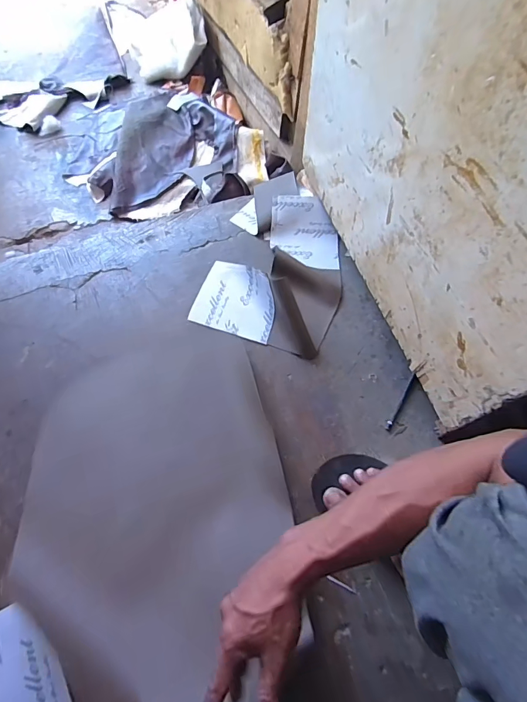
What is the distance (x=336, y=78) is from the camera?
1.826 ft

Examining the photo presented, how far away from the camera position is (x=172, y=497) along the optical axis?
62.9 centimetres

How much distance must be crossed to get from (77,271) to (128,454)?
15.45 inches

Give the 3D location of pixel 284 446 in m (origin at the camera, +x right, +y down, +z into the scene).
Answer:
(0.029, 0.150, 0.646)

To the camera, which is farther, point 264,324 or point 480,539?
point 264,324

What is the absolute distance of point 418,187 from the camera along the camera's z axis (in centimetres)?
46.2

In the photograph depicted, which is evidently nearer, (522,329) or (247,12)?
(522,329)

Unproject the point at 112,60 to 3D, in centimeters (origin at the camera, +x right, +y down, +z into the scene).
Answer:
(-53.4, -103.0, 118.7)

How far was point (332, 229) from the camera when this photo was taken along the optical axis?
769 mm

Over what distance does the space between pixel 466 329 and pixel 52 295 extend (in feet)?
2.34

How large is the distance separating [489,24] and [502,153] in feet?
0.34

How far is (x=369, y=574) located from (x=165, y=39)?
4.781 feet

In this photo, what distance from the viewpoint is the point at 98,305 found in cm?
71.3

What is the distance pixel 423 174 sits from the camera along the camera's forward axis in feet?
1.46

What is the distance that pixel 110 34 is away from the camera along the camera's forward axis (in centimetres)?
125.6

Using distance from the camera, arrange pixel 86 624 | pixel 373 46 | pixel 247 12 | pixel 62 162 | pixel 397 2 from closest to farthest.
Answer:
pixel 397 2, pixel 373 46, pixel 86 624, pixel 247 12, pixel 62 162

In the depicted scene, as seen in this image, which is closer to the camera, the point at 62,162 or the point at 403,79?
the point at 403,79

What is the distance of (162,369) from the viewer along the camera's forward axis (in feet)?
2.16

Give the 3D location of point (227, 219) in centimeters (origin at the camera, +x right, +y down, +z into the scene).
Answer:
(-8.0, -29.1, 79.4)

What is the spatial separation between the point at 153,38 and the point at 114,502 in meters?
1.34

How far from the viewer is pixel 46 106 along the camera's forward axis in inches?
42.21

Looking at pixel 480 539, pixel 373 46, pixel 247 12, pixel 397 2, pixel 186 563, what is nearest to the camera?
pixel 480 539

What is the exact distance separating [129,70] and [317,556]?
4.994 feet
